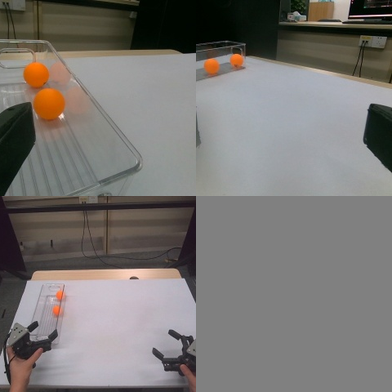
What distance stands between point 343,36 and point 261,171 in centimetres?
151.2

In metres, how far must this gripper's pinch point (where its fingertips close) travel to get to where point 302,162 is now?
0.11

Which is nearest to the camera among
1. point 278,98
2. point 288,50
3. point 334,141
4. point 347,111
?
point 334,141

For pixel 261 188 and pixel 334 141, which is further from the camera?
pixel 334 141

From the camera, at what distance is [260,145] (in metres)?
0.22

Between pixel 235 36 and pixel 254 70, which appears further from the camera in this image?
pixel 235 36

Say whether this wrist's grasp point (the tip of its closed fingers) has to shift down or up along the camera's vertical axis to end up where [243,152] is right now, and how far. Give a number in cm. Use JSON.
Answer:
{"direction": "down", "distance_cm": 5.6}

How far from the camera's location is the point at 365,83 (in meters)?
0.44

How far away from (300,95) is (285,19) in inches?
72.69

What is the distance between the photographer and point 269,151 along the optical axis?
0.21 metres

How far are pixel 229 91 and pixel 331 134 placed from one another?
22.1cm

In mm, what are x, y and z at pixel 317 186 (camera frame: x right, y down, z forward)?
(21, 84, 173)

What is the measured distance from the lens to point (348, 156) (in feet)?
0.71

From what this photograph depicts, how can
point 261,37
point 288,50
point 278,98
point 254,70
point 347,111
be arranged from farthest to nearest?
point 288,50 → point 261,37 → point 254,70 → point 278,98 → point 347,111

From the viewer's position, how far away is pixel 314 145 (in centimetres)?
22.8

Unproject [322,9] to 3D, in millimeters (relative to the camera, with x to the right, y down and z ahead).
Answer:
(305, -990, 2053)

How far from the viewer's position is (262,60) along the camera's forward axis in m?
0.61

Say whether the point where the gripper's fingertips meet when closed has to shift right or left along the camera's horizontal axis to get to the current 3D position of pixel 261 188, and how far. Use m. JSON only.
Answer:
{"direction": "left", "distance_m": 0.020}

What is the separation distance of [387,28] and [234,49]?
1.22 meters

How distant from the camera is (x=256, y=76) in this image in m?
0.46

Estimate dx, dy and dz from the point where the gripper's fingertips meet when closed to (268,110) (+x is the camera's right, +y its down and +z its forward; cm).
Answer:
(-3.2, 1.3, 18.6)

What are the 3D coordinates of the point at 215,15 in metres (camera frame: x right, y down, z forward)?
(-0.353, -0.375, 0.758)

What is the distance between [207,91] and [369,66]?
1387mm

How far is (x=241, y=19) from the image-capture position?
0.88 meters

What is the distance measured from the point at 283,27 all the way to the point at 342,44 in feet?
2.04

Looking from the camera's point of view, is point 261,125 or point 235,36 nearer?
point 261,125

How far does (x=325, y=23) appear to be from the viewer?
161.8 cm
